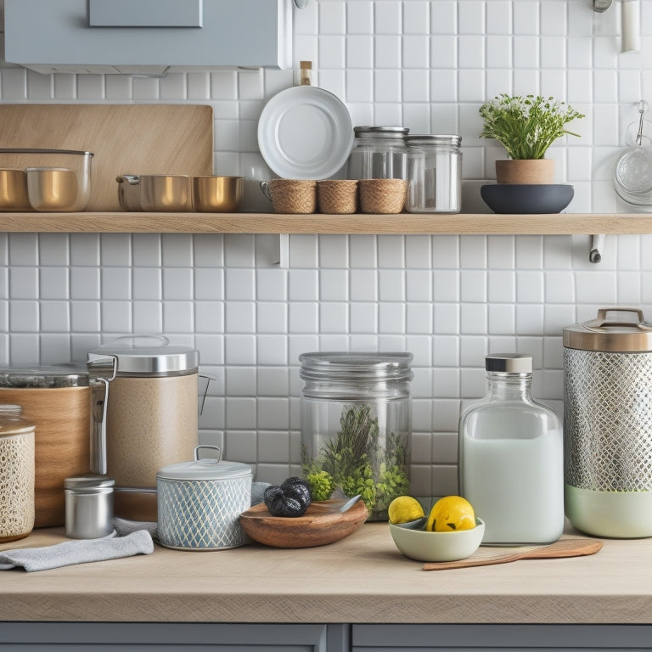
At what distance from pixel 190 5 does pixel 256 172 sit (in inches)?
17.1

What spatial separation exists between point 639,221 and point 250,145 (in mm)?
898

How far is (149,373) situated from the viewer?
186 centimetres

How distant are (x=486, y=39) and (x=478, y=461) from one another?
0.99 metres

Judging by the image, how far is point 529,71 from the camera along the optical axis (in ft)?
6.73

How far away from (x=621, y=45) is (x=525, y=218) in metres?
0.52

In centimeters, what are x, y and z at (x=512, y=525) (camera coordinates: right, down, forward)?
(37, 39, 172)

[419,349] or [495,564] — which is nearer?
[495,564]

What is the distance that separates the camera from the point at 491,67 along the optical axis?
2.05 m

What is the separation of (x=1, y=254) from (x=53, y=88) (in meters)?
0.42

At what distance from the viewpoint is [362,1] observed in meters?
2.05

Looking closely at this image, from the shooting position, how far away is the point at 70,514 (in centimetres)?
177

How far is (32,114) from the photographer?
2084mm

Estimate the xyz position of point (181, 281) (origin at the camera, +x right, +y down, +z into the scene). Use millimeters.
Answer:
(-349, -107, 2117)

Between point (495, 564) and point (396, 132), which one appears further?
point (396, 132)

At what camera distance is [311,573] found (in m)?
1.56

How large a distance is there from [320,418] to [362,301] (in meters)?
0.33

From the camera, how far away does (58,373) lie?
185 centimetres

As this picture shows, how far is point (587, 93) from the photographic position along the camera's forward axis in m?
2.05

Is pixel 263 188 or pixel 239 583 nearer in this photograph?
pixel 239 583

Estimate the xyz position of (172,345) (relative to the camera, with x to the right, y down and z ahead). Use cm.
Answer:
(-37, 5, 211)
